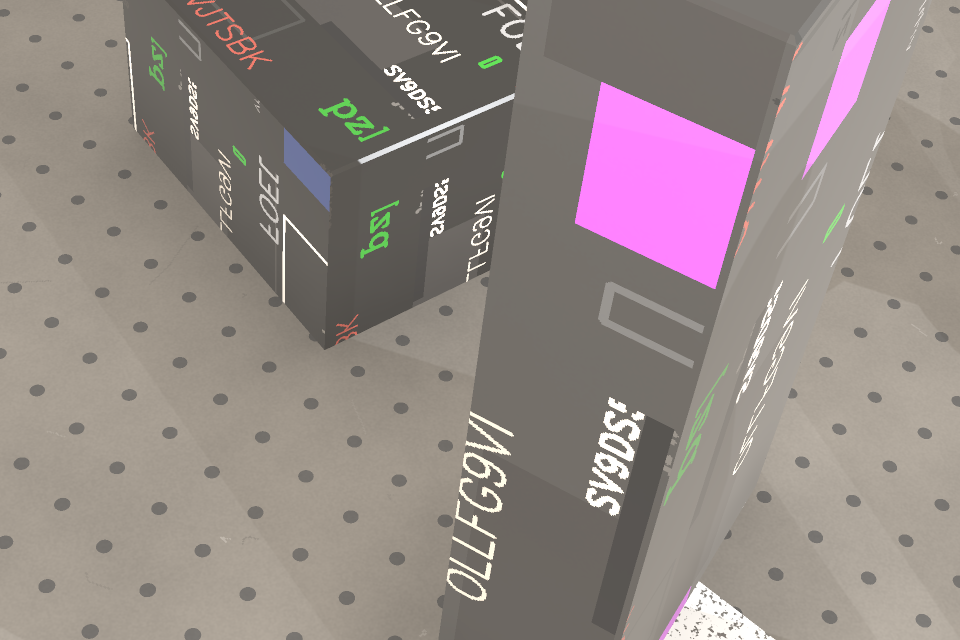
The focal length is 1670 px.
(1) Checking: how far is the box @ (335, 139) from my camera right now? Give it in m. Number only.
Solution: 0.378
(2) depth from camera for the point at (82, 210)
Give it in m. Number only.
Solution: 0.441
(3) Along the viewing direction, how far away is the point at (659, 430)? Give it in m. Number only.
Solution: 0.260
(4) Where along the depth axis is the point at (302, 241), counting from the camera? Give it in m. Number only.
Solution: 0.399
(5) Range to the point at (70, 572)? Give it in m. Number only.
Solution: 0.367
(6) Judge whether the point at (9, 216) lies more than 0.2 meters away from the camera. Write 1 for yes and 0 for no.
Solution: 1
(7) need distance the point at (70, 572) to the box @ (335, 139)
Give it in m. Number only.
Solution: 0.113
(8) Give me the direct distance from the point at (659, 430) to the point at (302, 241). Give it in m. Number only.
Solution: 0.160
